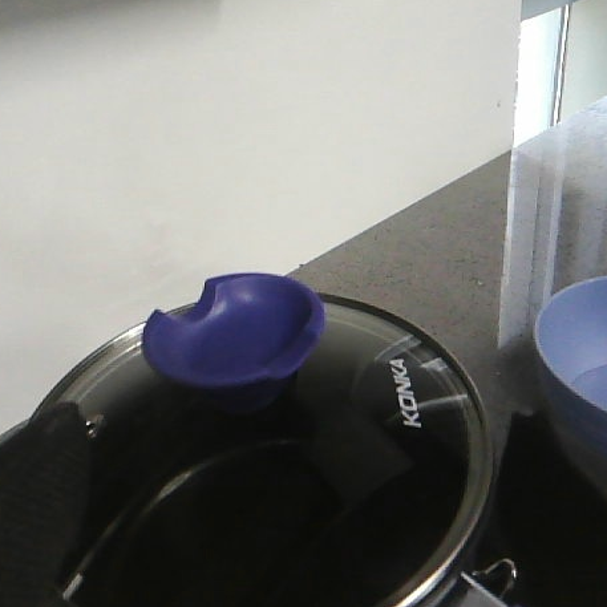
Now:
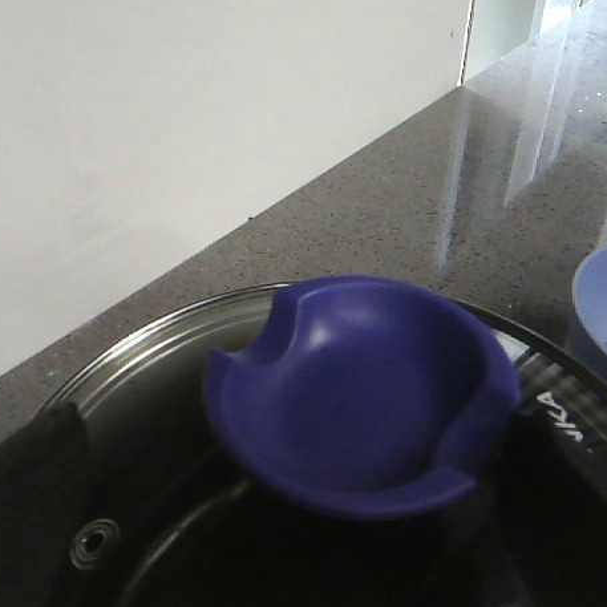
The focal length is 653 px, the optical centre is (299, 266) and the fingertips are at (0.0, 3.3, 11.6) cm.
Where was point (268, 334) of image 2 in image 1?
[199, 302]
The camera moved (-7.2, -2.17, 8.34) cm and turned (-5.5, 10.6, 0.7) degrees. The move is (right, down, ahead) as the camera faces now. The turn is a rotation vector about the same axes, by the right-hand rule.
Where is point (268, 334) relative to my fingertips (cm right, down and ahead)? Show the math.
Match in image 1: (199, 302)
Lens distortion: small
Without the rotation = (199, 302) rotated by (5.5, -10.6, -0.7) degrees = (70, 241)
Shift in x = 70 - 268 = -198 px
Pixels from centre = 70 - 299 = -229 px
Depth = (focal length * move right - pixels from centre * move ahead) / shift = (653 * (-7.2) - (-229) * 8.34) / (-198) = (-4701.6 - (-1909.86)) / (-198) = -2791.74 / (-198) = 14.1 cm
Right of the camera = (x - centre x) * depth / focal length = (268 - 299) * 14.1 / 653 = -0.7 cm
Down from the camera = (y - centre y) * depth / focal length = (334 - 266) * 14.1 / 653 = 1.5 cm
From the fingertips = (right, down, depth) - fingertips = (-0.7, 1.5, 14.1) - (0.0, 3.3, 11.6) = (-0.7, -1.8, 2.5) cm
Would the fingertips close on that exact spot? no
